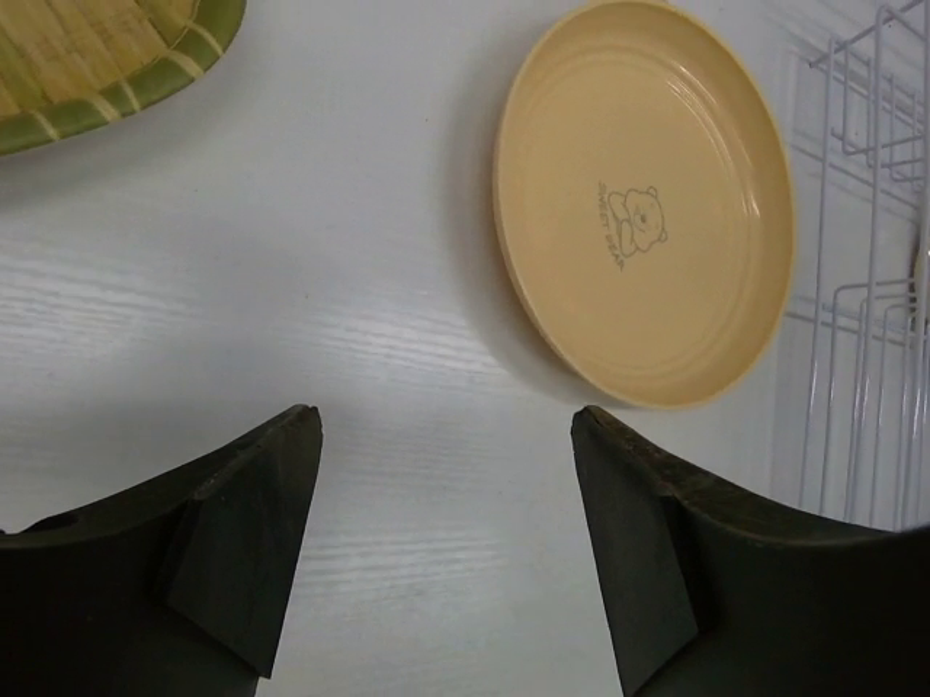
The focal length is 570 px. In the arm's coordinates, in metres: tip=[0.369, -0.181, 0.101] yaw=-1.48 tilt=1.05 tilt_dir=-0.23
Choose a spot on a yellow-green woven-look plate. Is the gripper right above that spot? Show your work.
Yellow-green woven-look plate: pixel (102, 66)
Going straight down, the gripper lands at: (351, 413)
Error right in the picture: about -0.086 m
Error up in the picture: about 0.105 m
Picture right, in the arm's axes = (cos(yaw), sin(yaw)) = (cos(-1.48), sin(-1.48)) = (0.091, -0.996)
Picture up, in the arm's axes = (-sin(yaw), cos(yaw)) = (0.996, 0.091)
Move = error right * picture right + error up * picture up = -0.086 * (0.091, -0.996) + 0.105 * (0.996, 0.091) = (0.097, 0.095) m
Target = tip + move = (0.369, -0.181) + (0.097, 0.095) = (0.466, -0.086) m
Distance to move = sqrt(0.097^2 + 0.095^2) = 0.136 m
Lined up (within 0.02 m)? 0.136 >= 0.02, so no
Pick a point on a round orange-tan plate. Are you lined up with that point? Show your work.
Round orange-tan plate: pixel (647, 204)
Going straight down, the gripper lands at: (351, 413)
Error right in the picture: about 0.155 m
Error up in the picture: about 0.107 m
Picture right, in the arm's axes = (cos(yaw), sin(yaw)) = (cos(-1.48), sin(-1.48)) = (0.091, -0.996)
Picture up, in the arm's axes = (-sin(yaw), cos(yaw)) = (0.996, 0.091)
Move = error right * picture right + error up * picture up = 0.155 * (0.091, -0.996) + 0.107 * (0.996, 0.091) = (0.121, -0.145) m
Target = tip + move = (0.369, -0.181) + (0.121, -0.145) = (0.490, -0.326) m
Distance to move = sqrt(0.121^2 + (-0.145)^2) = 0.189 m
Lined up (within 0.02 m)? 0.189 >= 0.02, so no
